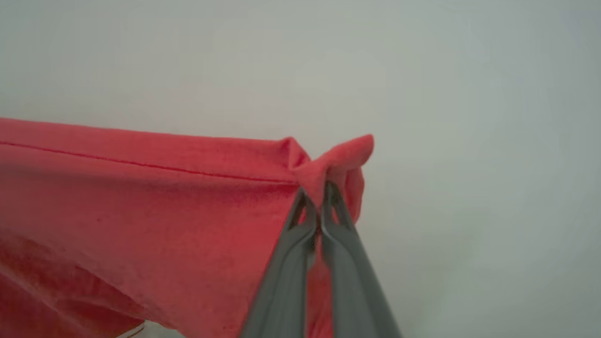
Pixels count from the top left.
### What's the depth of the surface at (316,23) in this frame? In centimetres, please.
Maybe 21.2 centimetres.

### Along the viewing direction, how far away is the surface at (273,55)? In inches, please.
Around 8.9 inches.

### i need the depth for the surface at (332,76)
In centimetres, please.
Approximately 22.6 centimetres.

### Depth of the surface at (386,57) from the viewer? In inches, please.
About 8.4 inches.

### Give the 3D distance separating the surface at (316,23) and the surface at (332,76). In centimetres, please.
4.3 centimetres

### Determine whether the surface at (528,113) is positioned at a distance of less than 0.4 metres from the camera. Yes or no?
Yes

